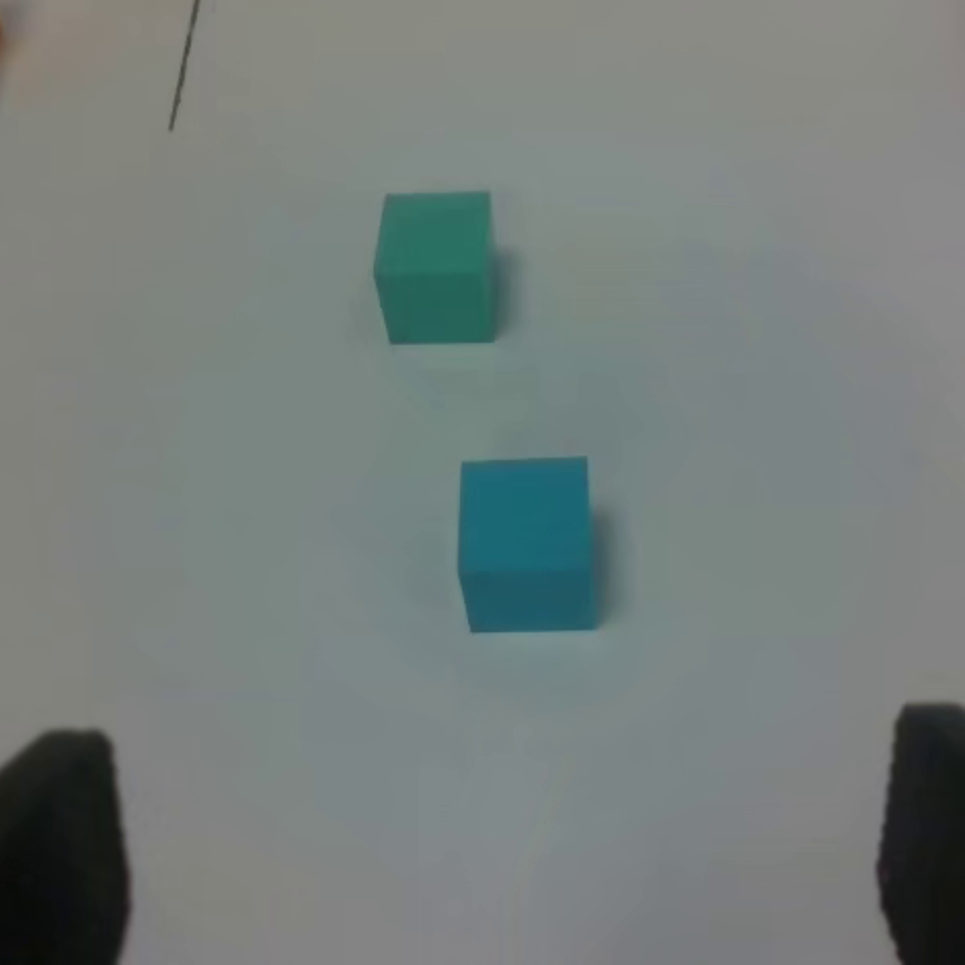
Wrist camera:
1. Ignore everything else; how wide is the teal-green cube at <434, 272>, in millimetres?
41
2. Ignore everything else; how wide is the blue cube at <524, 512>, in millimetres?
38
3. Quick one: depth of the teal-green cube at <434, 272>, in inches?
16.7
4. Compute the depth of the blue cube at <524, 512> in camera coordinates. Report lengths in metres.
0.356
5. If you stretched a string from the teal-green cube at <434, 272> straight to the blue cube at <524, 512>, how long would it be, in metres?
0.108
